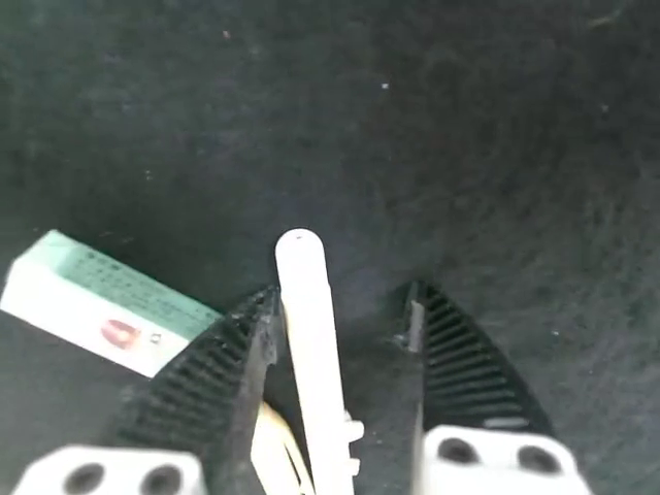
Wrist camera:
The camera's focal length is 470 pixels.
<question>Where along the depth axis is the white pen at (307,341), counting from the camera? Reply in plain English.</question>
<answer>The white pen at (307,341) has a depth from the camera of 12.6cm.</answer>
<question>What's the depth of the spot at pixel (110,468) in this frame? Reply in plain English.</question>
<answer>The spot at pixel (110,468) appears at a camera distance of 7.4cm.</answer>
<question>For my depth test, please say which of the spot at pixel (587,405) and the small green-and-white box at (98,294) is the farther object. Reply in plain English.</question>
<answer>Looking at the spot at pixel (587,405) and the small green-and-white box at (98,294), the one further back is the spot at pixel (587,405).</answer>
<question>How far away does the black table at (464,124) sit from the point where this was shot? Reply in plain English.</question>
<answer>The black table at (464,124) sits 10.4cm from the camera.</answer>
<question>How far off is the white pen at (307,341) from the small green-and-white box at (98,294)? Reply in plain English.</question>
<answer>The straight-line distance between the small green-and-white box at (98,294) and the white pen at (307,341) is 5.4cm.</answer>
<question>The spot at pixel (645,428) or the spot at pixel (227,350): which one is nearer the camera? Reply in plain English.</question>
<answer>Of the spot at pixel (645,428) and the spot at pixel (227,350), nearest the camera position is the spot at pixel (227,350).</answer>
<question>Please tell me the depth of the spot at pixel (458,120) as seen from the camera. Reply in plain English.</question>
<answer>The camera is separated from the spot at pixel (458,120) by 10.3cm.</answer>
